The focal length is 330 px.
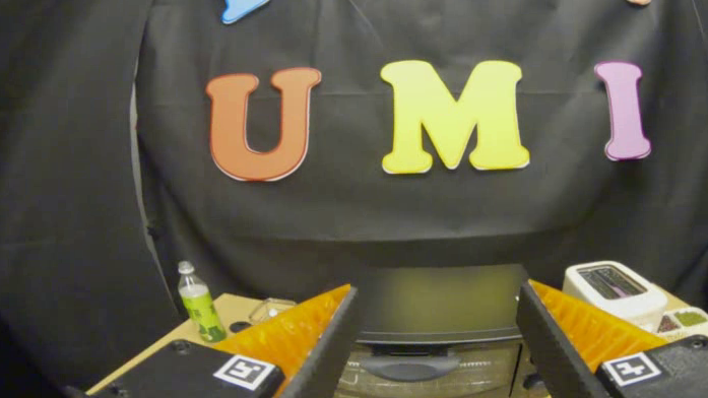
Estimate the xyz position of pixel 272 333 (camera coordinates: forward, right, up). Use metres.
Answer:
(0.112, -0.033, -0.057)

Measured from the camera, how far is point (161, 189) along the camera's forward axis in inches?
32.81

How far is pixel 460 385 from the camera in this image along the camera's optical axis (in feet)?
1.079

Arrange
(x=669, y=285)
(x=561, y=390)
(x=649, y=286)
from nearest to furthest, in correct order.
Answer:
(x=561, y=390) → (x=649, y=286) → (x=669, y=285)

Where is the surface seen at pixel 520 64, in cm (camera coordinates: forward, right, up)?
(69.0, 40.2, 38.7)

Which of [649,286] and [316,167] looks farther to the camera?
[316,167]

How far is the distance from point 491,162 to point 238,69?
705 mm

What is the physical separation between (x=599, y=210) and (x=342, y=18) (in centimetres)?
87.4

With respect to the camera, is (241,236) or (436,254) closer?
(436,254)

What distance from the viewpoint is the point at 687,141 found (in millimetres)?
577

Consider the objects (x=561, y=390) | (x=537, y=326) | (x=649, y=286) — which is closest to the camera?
(x=561, y=390)

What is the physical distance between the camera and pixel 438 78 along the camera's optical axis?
726mm

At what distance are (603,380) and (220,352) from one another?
10.7 centimetres

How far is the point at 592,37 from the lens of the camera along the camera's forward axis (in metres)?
0.631

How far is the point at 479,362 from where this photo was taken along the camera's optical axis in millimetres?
314

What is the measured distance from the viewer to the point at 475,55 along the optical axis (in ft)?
2.330

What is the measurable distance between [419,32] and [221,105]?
550 mm

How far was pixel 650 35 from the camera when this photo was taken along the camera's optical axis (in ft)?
1.848

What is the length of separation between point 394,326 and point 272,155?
0.552m

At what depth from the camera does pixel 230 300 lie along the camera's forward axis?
2.560 ft

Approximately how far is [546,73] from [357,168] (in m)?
0.549

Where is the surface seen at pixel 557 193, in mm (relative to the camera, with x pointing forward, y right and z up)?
(663, 462, 7)

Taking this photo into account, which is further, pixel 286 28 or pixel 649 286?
pixel 286 28
